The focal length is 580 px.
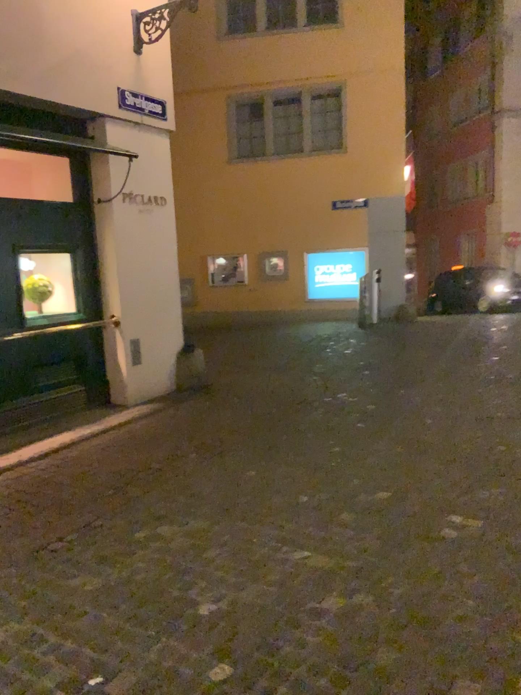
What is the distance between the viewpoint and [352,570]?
2.79m

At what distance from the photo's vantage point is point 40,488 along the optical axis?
4145 mm

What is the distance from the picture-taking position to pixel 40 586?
287 centimetres

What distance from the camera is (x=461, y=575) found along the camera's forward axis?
8.87ft

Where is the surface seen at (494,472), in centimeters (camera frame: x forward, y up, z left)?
(386, -88, -156)

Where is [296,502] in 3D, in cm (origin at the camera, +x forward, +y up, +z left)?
(363, -102, -23)

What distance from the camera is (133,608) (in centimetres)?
261

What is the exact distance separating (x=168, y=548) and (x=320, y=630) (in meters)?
1.07

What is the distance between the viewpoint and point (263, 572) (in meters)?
2.82

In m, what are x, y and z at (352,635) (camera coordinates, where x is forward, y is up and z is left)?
(2.33, -1.18, -0.37)

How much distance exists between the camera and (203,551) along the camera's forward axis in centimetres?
308

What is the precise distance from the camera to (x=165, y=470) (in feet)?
14.3

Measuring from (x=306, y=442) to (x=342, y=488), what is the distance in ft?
3.32

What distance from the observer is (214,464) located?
174 inches

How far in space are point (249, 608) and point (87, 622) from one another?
2.35 ft
